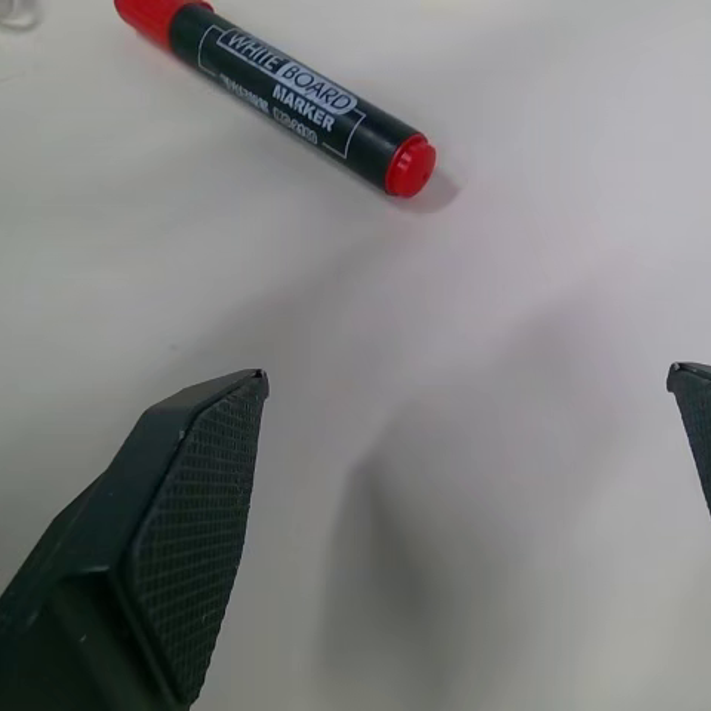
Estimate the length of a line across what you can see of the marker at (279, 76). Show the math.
True size ~ 1.6 cm
Edge pixels: (258, 110), (292, 58)
Apparent size = sqrt((292 - 258)**2 + (110 - 58)**2) = 62 px
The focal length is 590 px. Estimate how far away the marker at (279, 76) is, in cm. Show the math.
Distance from the camera = focal length * true size / apparent size = 590 * 1.6 / 62 = 15.2 cm
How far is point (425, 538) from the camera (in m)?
0.117
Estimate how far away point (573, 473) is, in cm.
12.4
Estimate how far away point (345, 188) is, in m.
0.155
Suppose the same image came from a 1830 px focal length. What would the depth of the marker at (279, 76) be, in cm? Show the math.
Distance from the camera = focal length * true size / apparent size = 1830 * 1.6 / 62 = 47.2 cm
